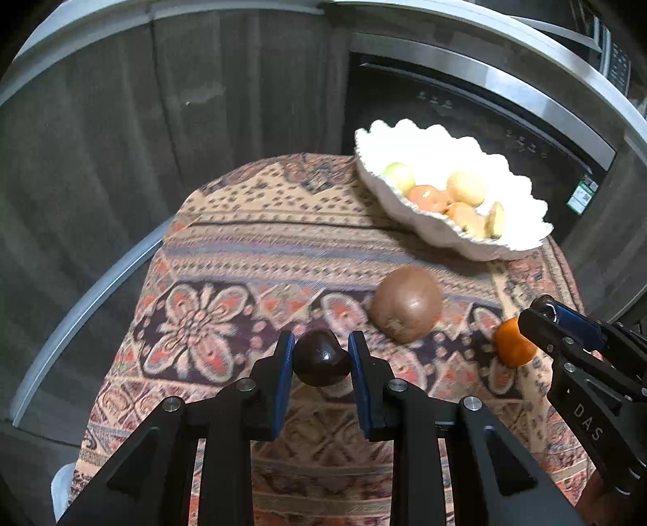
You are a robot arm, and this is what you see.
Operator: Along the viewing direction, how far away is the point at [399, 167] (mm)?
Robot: 279
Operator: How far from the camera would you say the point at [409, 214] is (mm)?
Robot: 227
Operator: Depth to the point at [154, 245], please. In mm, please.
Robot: 337
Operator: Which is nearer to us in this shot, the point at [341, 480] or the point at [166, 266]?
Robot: point at [341, 480]
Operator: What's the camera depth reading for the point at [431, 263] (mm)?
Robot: 254
